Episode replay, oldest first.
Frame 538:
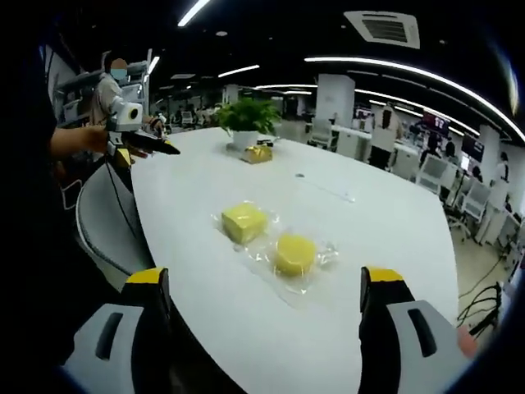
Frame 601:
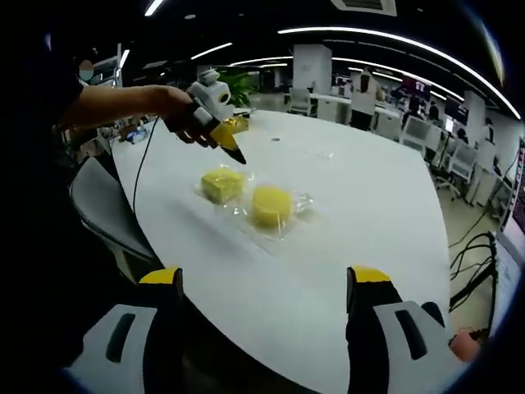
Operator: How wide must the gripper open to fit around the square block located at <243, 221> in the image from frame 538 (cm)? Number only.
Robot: 9.7
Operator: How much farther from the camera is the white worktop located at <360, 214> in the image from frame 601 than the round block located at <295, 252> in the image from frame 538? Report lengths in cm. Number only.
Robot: 4.9
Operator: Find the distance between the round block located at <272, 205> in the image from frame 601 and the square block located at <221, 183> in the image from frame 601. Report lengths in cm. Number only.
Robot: 13.0
